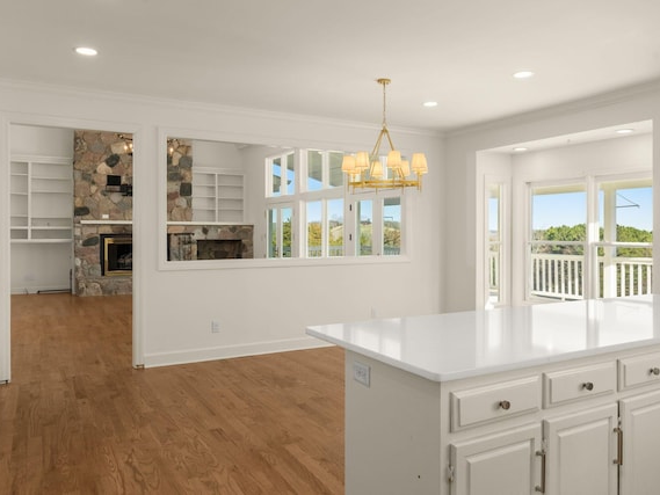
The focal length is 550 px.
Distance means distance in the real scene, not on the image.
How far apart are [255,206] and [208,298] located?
5001 mm

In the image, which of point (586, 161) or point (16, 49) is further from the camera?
point (586, 161)

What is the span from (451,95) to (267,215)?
209 inches

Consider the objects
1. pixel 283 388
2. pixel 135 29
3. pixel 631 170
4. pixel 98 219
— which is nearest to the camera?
pixel 135 29

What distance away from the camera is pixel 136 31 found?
3495mm

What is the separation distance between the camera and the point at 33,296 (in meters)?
10.0

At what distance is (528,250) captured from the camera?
284 inches

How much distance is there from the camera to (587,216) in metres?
6.38

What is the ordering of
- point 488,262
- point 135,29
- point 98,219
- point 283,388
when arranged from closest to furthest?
point 135,29 < point 283,388 < point 488,262 < point 98,219

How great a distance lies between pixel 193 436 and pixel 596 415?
2.33 m

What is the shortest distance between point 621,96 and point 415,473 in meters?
4.41

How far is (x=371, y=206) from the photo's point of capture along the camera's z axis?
7802mm

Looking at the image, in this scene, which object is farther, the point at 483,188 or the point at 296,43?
the point at 483,188

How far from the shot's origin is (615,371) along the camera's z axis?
2.14 m

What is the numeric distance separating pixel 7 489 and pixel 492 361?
2.41 metres

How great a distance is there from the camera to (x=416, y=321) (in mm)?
2552

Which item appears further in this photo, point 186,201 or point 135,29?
point 186,201

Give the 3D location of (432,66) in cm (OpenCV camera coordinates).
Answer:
(79, -139, 420)

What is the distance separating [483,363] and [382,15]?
2284 mm

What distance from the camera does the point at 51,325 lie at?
23.7 feet

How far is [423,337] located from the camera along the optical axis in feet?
7.16

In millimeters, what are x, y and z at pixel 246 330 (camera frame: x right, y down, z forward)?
(-860, 861, 5655)

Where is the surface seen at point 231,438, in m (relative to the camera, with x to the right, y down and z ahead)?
(-0.60, 1.17, 3.34)
